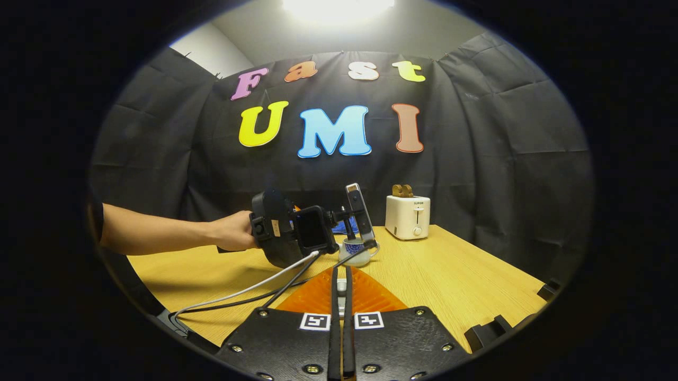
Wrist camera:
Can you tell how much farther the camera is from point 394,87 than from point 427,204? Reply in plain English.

The depth gap between point 427,204 and the farther point 394,87 is 0.235 m.

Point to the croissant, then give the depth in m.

No croissant in view, so I can't say.

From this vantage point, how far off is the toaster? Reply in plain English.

Along the camera's viewing axis, the toaster is 0.521 m out.

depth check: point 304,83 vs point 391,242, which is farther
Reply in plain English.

Checking point 304,83 against point 391,242, the farther from the camera turns out to be point 304,83.

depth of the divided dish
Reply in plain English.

I'd need a view that shows the divided dish, and this one doesn't.

